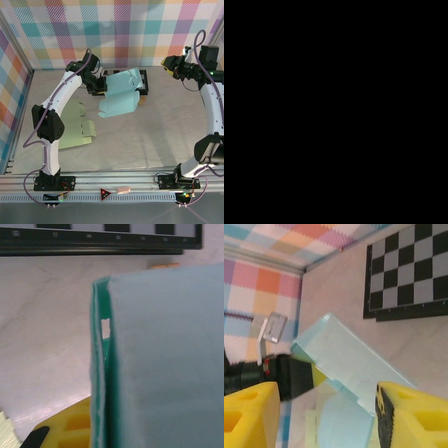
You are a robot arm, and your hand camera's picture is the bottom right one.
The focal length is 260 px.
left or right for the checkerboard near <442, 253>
right

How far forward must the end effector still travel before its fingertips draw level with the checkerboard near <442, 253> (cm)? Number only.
35

